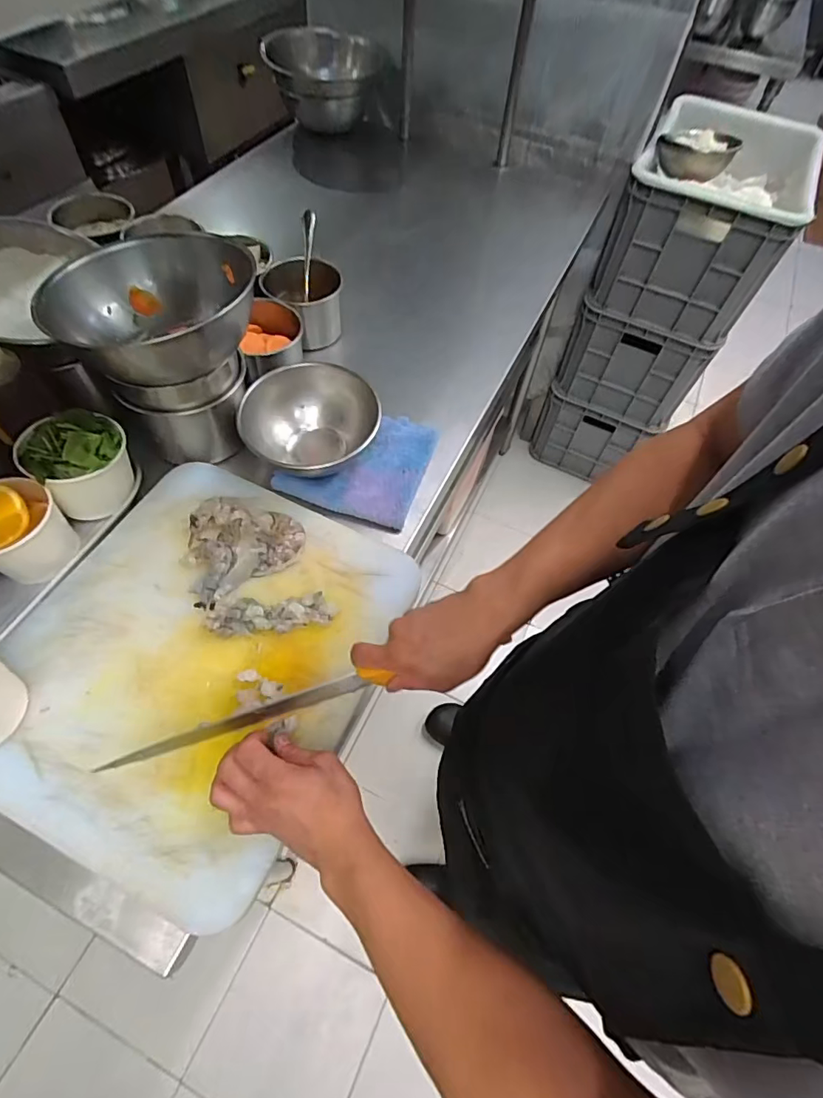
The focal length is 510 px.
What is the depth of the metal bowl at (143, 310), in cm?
56.2
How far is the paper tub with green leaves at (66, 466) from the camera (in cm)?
58.4
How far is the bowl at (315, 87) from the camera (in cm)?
111.3
